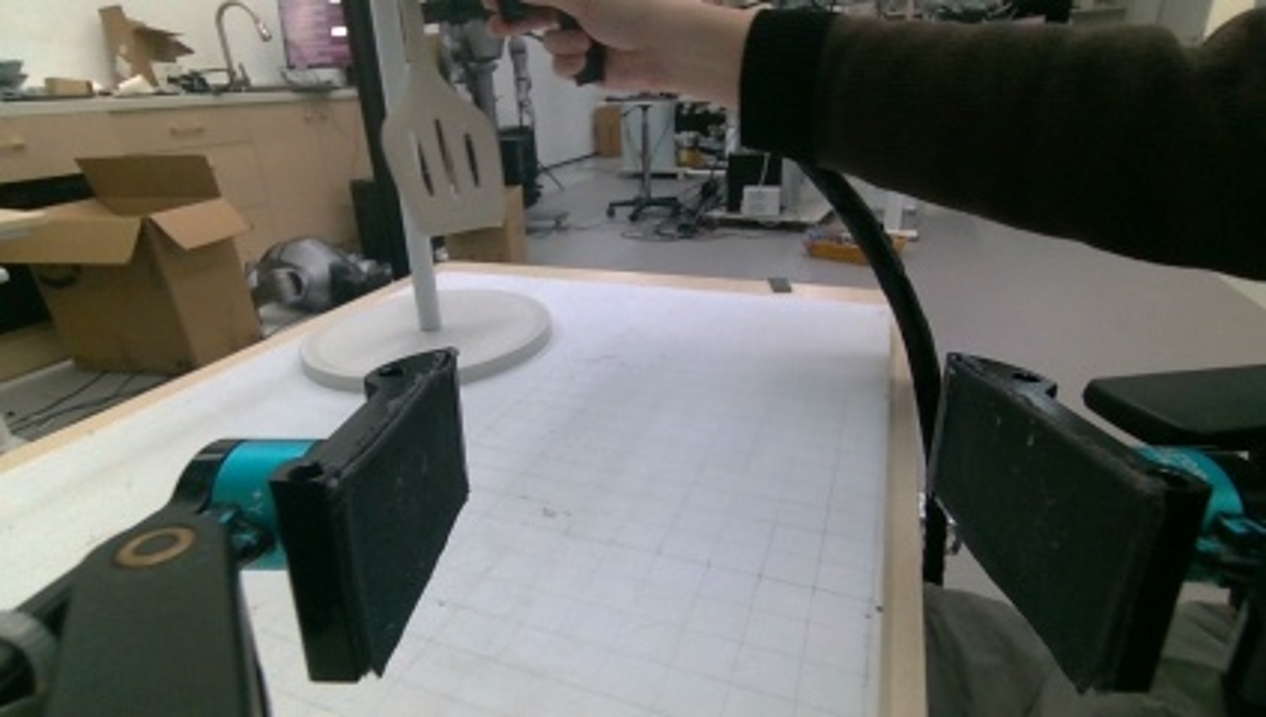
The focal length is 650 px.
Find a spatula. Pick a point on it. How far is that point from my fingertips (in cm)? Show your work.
Where the fingertips would meet: at (688, 401), depth ~ 11.4 cm
Spatula: at (440, 150), depth ~ 43.4 cm
Forward = object depth - fingertip depth = 43.4 - 11.4 = 32.0 cm
Right of the fingertips ~ -13.9 cm
Down from the fingertips ~ -14.7 cm
Distance = sqrt(forward**2 + right**2 + down**2) = sqrt(32.0**2 + (-13.9)**2 + (-14.7)**2) = 37.9 cm
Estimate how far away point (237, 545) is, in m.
0.070
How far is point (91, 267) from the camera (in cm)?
192.2
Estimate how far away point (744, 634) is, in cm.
26.3
